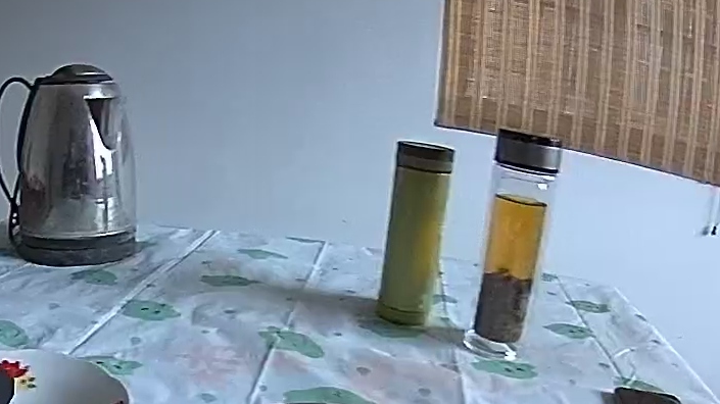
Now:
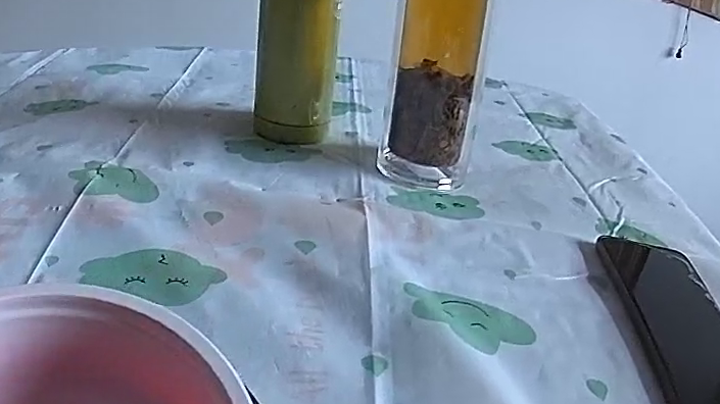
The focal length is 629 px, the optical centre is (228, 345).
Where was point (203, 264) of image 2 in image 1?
[363, 398]
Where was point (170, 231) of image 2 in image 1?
[337, 377]
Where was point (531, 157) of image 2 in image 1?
[572, 336]
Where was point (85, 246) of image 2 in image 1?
[283, 381]
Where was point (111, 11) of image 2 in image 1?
[214, 189]
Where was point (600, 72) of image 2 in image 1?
[642, 254]
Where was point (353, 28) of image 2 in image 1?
hidden
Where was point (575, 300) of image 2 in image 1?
out of view
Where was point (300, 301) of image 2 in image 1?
out of view
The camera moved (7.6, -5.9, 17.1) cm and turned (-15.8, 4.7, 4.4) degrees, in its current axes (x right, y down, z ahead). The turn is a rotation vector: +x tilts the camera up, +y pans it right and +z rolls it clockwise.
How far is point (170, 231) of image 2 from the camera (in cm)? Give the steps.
In image 1: (337, 377)
Lens distortion: small
Corrected for the turn = (337, 377) rotated by (15.8, -4.7, -4.4) degrees = (282, 195)
Shift in x = 282 - 170 = 112 px
Pixels from centre = 282 - 228 = 54 px
Depth = (focal length × move right - pixels from centre × move ahead) / shift = (629 × 7.6 - 54 × 17.1) / 112 = (4780.4 - 923.4) / 112 = 3857 / 112 = 34.4 cm
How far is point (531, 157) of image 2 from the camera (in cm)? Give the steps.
In image 1: (572, 336)
Lens distortion: too large to triangulate
Depth ≈ 46.1 cm
